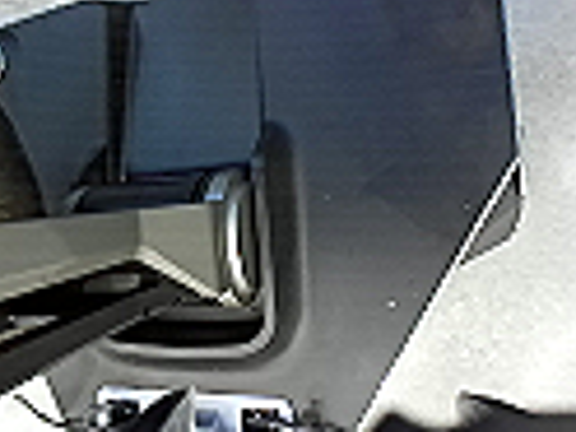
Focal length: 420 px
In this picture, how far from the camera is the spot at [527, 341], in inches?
24.9 inches
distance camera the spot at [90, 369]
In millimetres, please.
475 millimetres
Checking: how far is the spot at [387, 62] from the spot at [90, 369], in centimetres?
45.9 centimetres
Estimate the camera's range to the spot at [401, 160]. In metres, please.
0.385 metres
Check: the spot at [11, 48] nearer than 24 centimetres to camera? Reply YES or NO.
NO
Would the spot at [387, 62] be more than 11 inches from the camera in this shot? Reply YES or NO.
YES
